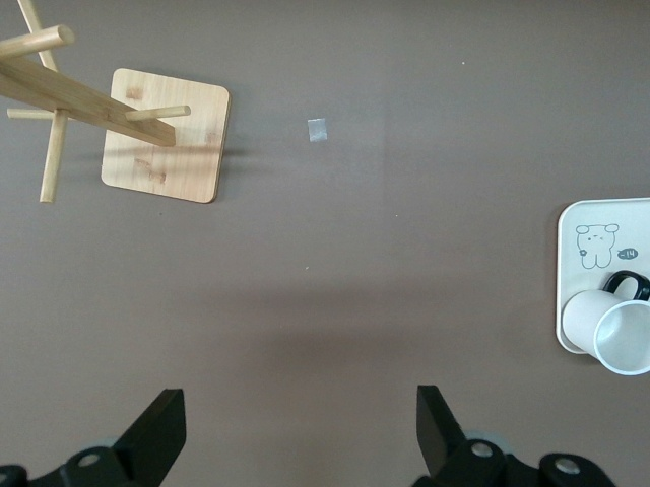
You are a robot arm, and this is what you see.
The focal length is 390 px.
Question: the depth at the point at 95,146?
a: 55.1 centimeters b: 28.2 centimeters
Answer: a

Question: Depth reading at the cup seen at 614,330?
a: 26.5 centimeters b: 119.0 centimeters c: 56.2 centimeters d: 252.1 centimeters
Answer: c

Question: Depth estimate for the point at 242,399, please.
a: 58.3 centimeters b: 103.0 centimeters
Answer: a

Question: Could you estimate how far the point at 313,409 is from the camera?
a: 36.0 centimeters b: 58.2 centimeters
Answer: b

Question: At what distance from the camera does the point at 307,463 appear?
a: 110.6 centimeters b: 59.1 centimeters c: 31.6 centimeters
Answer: b

